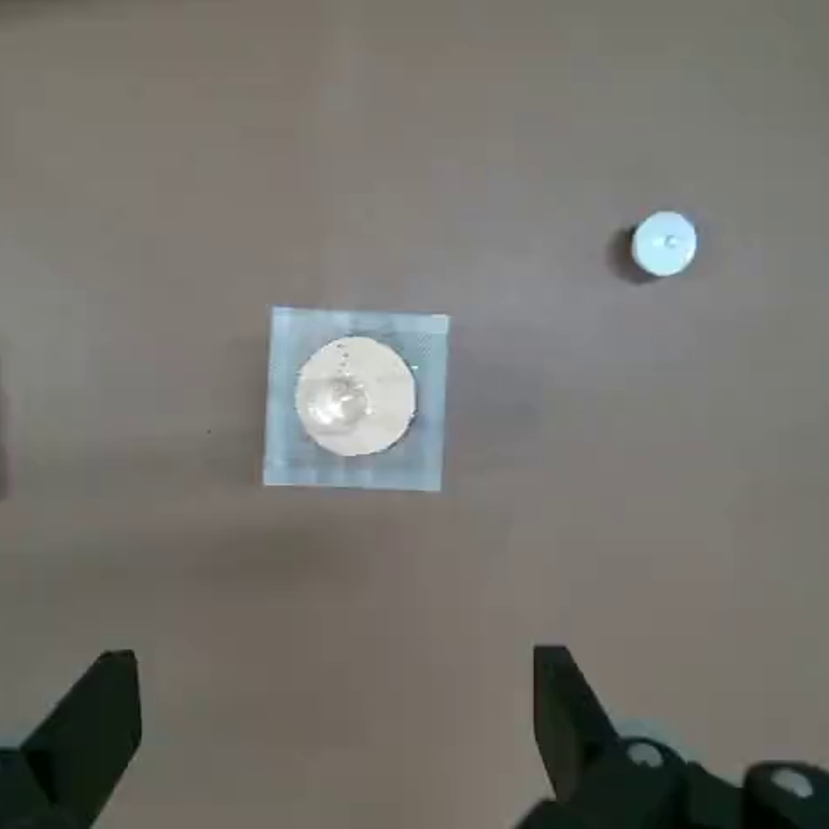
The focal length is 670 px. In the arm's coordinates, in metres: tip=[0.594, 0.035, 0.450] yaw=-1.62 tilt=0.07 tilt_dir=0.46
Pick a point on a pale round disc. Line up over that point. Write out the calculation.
Pale round disc: pixel (373, 432)
Going straight down, the gripper lands at: (384, 470)
Offset right in the image ≈ -0.006 m
Offset up in the image ≈ 0.027 m
Image right, in the arm's axes = (cos(yaw), sin(yaw)) = (cos(-1.62), sin(-1.62)) = (-0.049, -0.999)
Image up, in the arm's axes = (-sin(yaw), cos(yaw)) = (0.999, -0.049)
Move = offset right × image right + offset up × image up = -0.006 × (-0.049, -0.999) + 0.027 × (0.999, -0.049) = (0.027, 0.005) m
New position = tip + move = (0.594, 0.035) + (0.027, 0.005) = (0.621, 0.040) m
Length of the move = √(0.027² + 0.005²) = 0.027 m
Lined up already (within 0.02 m)? 0.027 ≥ 0.02, so no
